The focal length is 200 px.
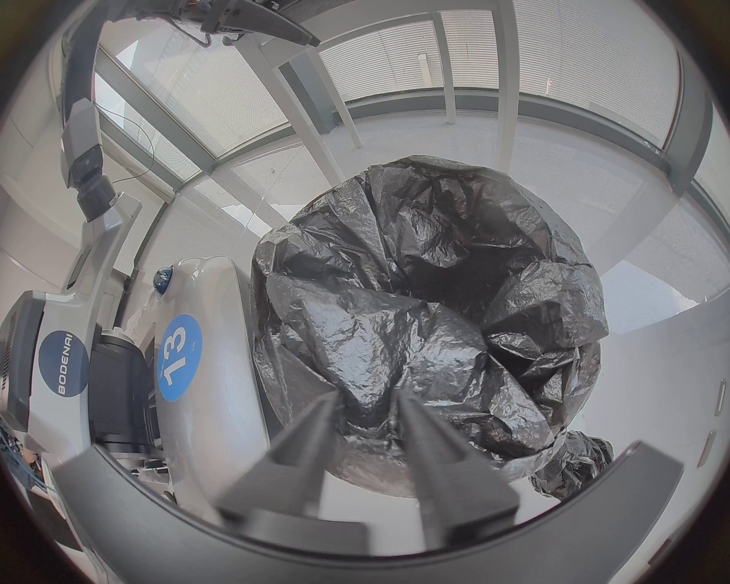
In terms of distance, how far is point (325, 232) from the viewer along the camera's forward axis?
6.11 inches

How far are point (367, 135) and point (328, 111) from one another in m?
0.279

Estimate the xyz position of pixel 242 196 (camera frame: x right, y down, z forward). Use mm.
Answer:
(-598, -460, 800)

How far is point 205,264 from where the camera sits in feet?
0.759

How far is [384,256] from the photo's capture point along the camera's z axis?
0.152m

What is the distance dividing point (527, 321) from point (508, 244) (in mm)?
53

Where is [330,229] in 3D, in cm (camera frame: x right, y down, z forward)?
(-2.9, -5.1, 15.7)

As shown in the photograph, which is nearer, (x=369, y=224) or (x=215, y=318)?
(x=369, y=224)

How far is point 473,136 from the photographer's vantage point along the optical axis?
1.461ft

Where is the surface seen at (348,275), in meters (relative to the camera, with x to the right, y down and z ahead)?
(-0.013, -0.013, 0.152)

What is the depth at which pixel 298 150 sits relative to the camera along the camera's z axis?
762 mm

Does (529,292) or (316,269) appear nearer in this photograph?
(529,292)

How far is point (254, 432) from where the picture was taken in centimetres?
13.5

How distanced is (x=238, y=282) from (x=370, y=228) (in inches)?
7.31

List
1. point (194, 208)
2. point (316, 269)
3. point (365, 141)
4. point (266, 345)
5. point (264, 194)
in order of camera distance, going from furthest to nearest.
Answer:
point (194, 208), point (264, 194), point (365, 141), point (316, 269), point (266, 345)

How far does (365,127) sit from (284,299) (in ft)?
2.770

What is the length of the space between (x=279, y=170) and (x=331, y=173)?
0.612 meters

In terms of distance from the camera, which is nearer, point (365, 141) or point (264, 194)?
point (365, 141)

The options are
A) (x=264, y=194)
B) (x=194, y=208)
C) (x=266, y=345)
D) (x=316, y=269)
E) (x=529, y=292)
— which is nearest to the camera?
(x=529, y=292)

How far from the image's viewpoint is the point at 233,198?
837 millimetres

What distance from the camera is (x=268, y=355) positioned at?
0.365 ft

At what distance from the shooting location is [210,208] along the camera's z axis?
36.61 inches

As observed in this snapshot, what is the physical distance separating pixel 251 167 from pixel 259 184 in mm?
290
